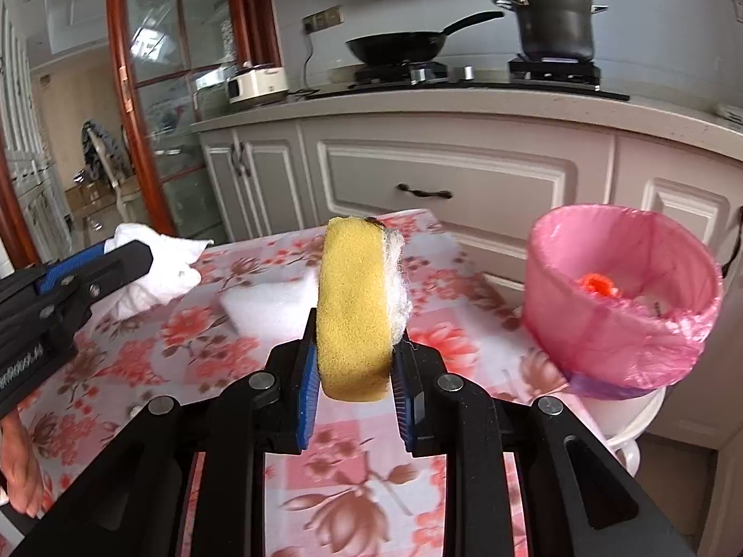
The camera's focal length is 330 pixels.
1. The yellow sponge at column 352, row 319 — how wide is it in reality? (Unit: inches)
0.9 inches.
2. real length of the yellow sponge at column 352, row 319? (Unit: inches)
2.7 inches.
3. What's the camera's distance to the pink-lined trash bin at column 622, row 347? (Unit: inches)
7.3 inches.
4. Which lies at a shorter distance from the camera: the small white appliance at column 257, row 85 or the yellow sponge at column 352, row 319?
The yellow sponge.
